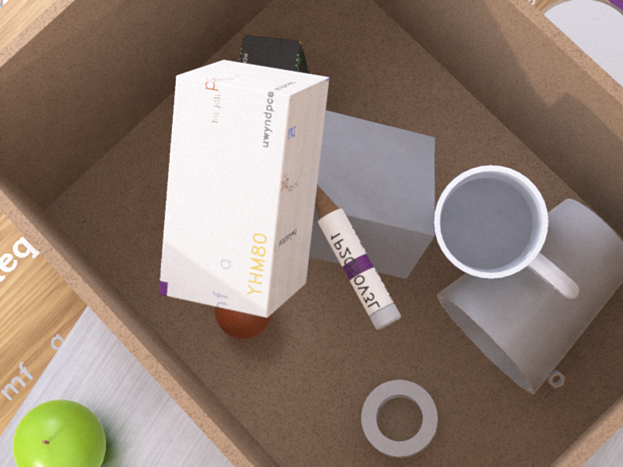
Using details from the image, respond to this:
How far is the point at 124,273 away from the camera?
98.6 cm

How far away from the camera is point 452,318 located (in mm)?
941

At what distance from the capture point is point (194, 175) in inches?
30.12

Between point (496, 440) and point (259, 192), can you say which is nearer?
point (259, 192)

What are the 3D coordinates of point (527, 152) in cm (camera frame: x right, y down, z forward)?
(15.6, -5.9, 97.8)

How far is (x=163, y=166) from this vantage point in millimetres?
1001

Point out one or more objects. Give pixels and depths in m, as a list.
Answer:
- box (241, 185): 0.758 m

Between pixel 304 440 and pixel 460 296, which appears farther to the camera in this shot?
pixel 304 440

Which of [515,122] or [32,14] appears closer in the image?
[515,122]

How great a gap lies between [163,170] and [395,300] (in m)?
0.196

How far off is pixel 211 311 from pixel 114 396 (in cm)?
9.2

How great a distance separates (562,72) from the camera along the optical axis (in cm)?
79.5

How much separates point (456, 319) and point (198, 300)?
23.1 cm

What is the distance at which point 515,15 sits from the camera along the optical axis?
2.577 ft

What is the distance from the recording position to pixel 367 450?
3.090 ft

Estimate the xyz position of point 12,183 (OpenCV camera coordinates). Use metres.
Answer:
(-0.204, -0.034, 0.926)

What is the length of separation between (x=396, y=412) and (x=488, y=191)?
0.176m

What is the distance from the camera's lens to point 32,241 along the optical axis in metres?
0.770
